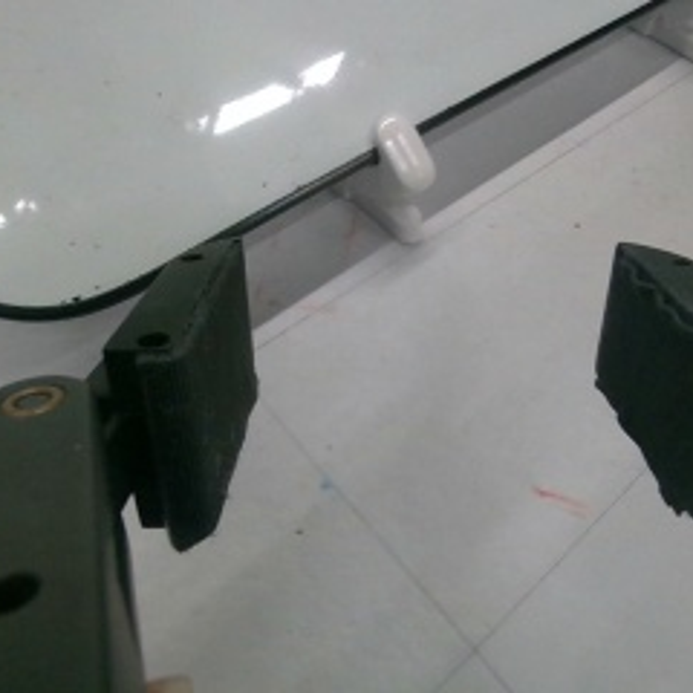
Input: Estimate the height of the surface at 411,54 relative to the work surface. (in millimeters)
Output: 43
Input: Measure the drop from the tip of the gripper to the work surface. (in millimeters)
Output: 60
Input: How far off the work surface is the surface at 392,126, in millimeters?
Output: 36
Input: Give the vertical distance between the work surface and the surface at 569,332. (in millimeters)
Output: 0
